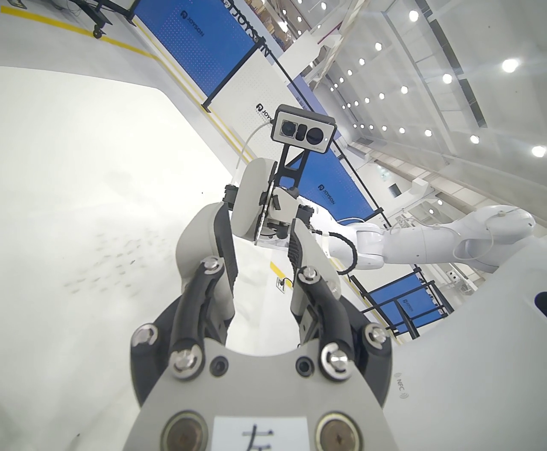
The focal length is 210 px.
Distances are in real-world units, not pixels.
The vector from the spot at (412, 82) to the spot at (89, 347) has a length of five hundred ninety-three centimetres.
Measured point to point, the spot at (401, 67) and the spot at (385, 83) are seventy-two centimetres apart.
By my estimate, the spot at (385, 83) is four hundred seventy-two centimetres from the camera.
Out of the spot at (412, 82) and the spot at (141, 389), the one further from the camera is the spot at (412, 82).
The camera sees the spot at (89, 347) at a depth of eighteen centimetres.
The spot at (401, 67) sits four hundred two centimetres from the camera.
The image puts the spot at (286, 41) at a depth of four hundred seventy centimetres.
